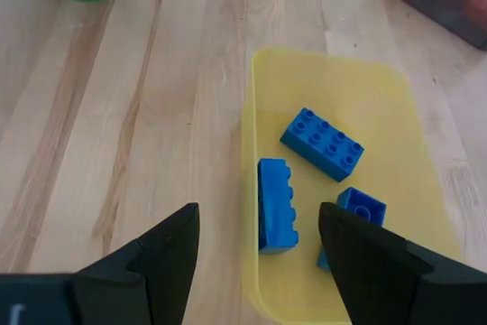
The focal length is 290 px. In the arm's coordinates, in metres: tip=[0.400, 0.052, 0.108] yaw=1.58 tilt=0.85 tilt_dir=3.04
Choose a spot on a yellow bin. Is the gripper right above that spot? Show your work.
Yellow bin: at (353, 91)
Where the gripper would land: (224, 263)
Offset right in the picture: about 0.105 m
Offset up in the picture: about 0.137 m
Picture right, in the arm's axes = (cos(yaw), sin(yaw)) = (cos(1.58), sin(1.58)) = (-0.009, 1.000)
Picture up, in the arm's axes = (-sin(yaw), cos(yaw)) = (-1.000, -0.009)
Move = offset right * picture right + offset up * picture up = 0.105 * (-0.009, 1.000) + 0.137 * (-1.000, -0.009) = (-0.138, 0.104) m
Goal = tip + move = (0.400, 0.052) + (-0.138, 0.104) = (0.262, 0.156) m
Distance to move = sqrt((-0.138)^2 + 0.104^2) = 0.173 m
Lined up (within 0.02 m)? 0.173 >= 0.02, so no
